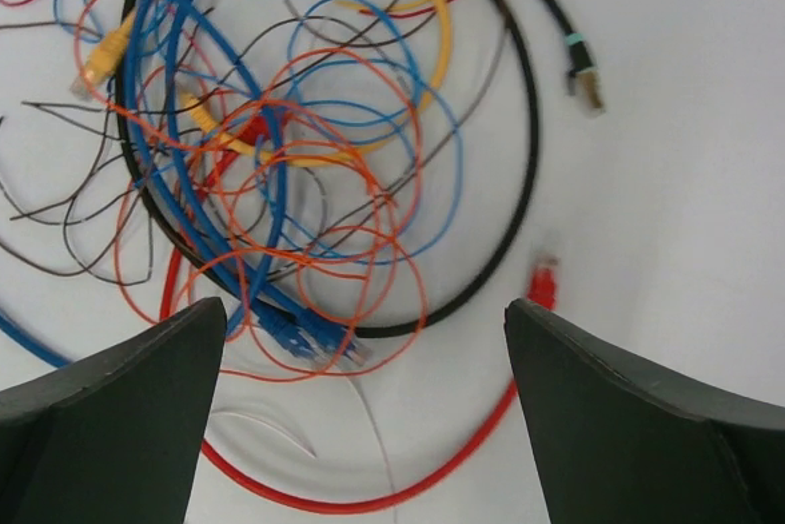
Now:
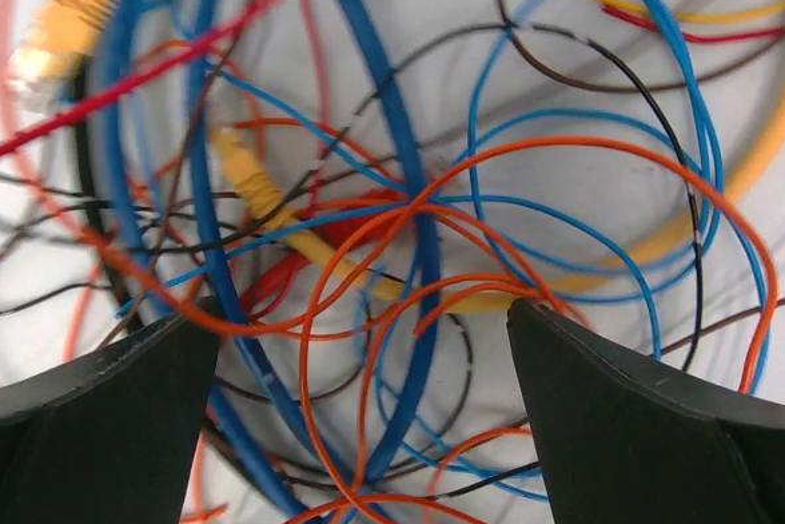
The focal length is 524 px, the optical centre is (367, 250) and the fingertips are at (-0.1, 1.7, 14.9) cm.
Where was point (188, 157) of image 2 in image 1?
[171, 110]
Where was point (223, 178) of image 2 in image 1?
[190, 122]
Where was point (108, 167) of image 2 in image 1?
[133, 127]
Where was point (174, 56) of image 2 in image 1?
[159, 70]
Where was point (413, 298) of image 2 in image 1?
[275, 155]
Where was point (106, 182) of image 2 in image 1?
[133, 138]
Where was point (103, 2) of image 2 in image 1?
[120, 47]
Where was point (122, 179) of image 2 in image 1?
[140, 132]
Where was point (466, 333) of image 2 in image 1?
[317, 178]
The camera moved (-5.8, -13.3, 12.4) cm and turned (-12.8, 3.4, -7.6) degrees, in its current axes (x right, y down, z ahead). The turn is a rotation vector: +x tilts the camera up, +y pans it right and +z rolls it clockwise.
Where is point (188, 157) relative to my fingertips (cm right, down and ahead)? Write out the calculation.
In image 1: (171, 110)
Lens distortion: small
Corrected for the turn = (171, 110) rotated by (12.8, -3.4, 7.6) degrees = (144, -62)
Disparity in y = -62 − 157 = -219 px
Pixels from centre = -62 − 250 = -312 px
Depth = (focal length × move down − pixels from centre × move ahead) / disparity = (524 × (-13.3) − (-312) × 12.4) / (-219) = (-6969.2 − (-3868.8)) / (-219) = -3100.4 / (-219) = 14.2 cm
Right of the camera = (x − centre x) × depth / focal length = (188 − 367) × 14.2 / 524 = -4.9 cm
Down from the camera = (y − centre y) × depth / focal length = (157 − 250) × 14.2 / 524 = -2.5 cm
From the fingertips = (right, down, depth) − fingertips = (-4.9, -2.5, 14.2) − (-0.1, 1.7, 14.9) = (-4.8, -4.2, -0.7) cm
Is that point where the fingertips would close? no
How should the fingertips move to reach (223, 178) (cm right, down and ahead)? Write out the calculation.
In image 1: (190, 122)
Lens distortion: small
Corrected for the turn = (190, 122) rotated by (12.8, -3.4, 7.6) degrees = (165, -44)
Disparity in y = -44 − 178 = -222 px
Pixels from centre = -44 − 250 = -294 px
Depth = (focal length × move down − pixels from centre × move ahead) / disparity = (524 × (-13.3) − (-294) × 12.4) / (-222) = (-6969.2 − (-3645.6)) / (-222) = -3323.6 / (-222) = 15.0 cm
Right of the camera = (x − centre x) × depth / focal length = (223 − 367) × 15.0 / 524 = -4.1 cm
Down from the camera = (y − centre y) × depth / focal length = (178 − 250) × 15.0 / 524 = -2.1 cm
From the fingertips = (right, down, depth) − fingertips = (-4.1, -2.1, 15.0) − (-0.1, 1.7, 14.9) = (-4.0, -3.8, 0.1) cm
Is that point where the fingertips would close? no
